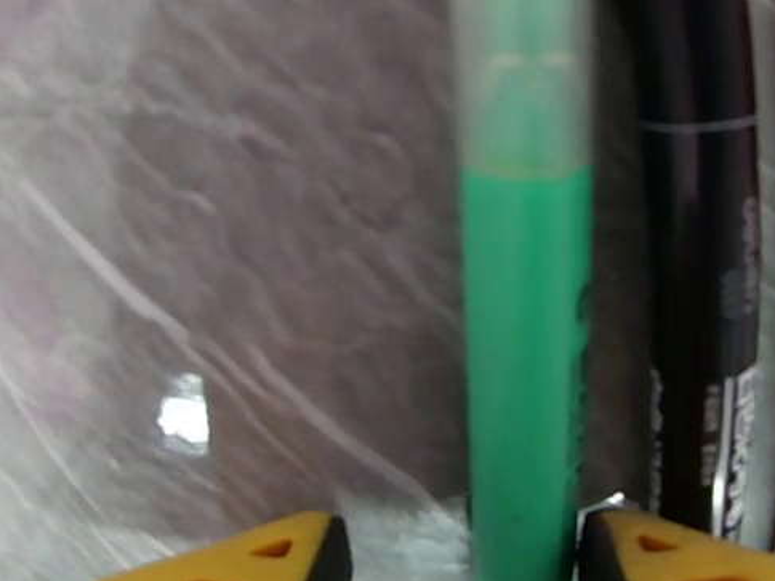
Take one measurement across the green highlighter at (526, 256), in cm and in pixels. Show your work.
Actual span ~ 1.4 cm
Edges: (463, 258), (590, 255)
Span in the image = sqrt((590 - 463)**2 + (258 - 255)**2) = 127 px
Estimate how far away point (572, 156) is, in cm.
7.1
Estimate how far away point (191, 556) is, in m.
0.071
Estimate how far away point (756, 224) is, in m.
0.074
